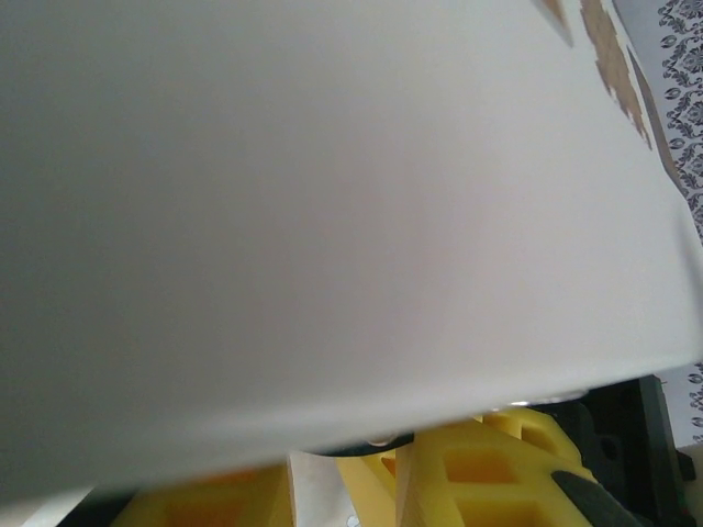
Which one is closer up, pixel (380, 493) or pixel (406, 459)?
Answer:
Pixel (406, 459) is closer.
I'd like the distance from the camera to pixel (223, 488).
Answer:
The depth is 6.0 cm.
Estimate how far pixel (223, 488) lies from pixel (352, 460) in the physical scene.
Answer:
Best guess: 6.4 cm.
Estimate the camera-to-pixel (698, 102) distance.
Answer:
Estimated at 49.6 cm.
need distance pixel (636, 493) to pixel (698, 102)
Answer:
Roughly 56.3 cm.
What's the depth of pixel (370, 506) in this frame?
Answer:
I'd estimate 11.6 cm.
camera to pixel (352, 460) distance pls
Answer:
It's about 11.7 cm away.
